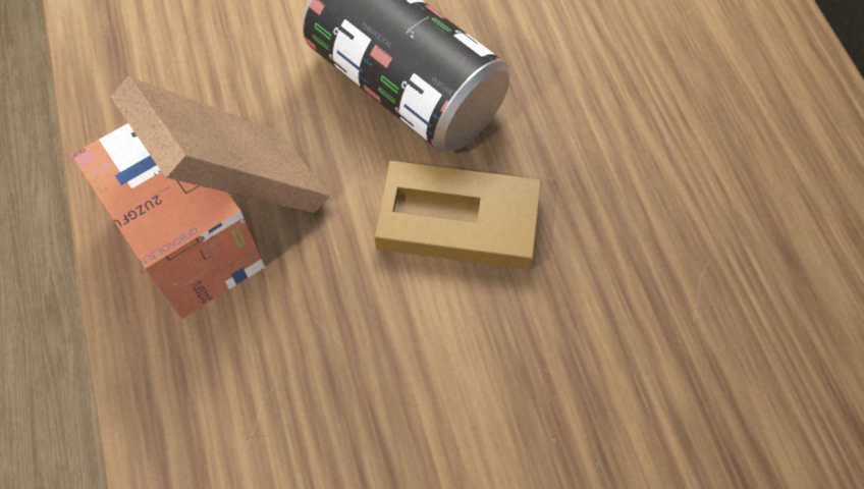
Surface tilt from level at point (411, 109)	73 deg
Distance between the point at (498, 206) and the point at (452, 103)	7 centimeters
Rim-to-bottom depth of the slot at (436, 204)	1 centimeter
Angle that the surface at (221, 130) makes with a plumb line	31 deg
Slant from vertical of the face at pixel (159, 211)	90 deg
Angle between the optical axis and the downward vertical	26 deg
